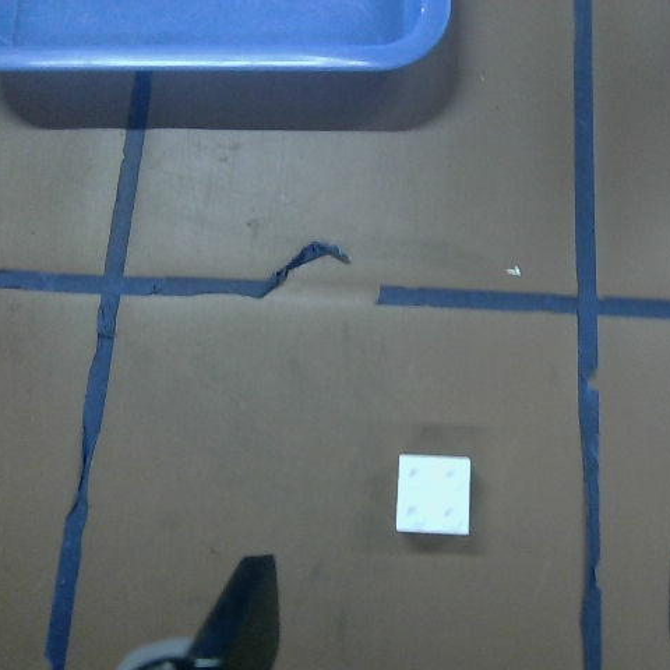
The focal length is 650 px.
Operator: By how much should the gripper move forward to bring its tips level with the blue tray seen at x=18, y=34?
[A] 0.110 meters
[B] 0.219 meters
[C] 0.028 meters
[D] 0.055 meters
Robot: [B] 0.219 meters
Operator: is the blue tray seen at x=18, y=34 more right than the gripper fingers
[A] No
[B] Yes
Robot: [A] No
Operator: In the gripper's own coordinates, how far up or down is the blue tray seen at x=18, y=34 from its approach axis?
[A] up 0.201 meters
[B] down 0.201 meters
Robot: [A] up 0.201 meters
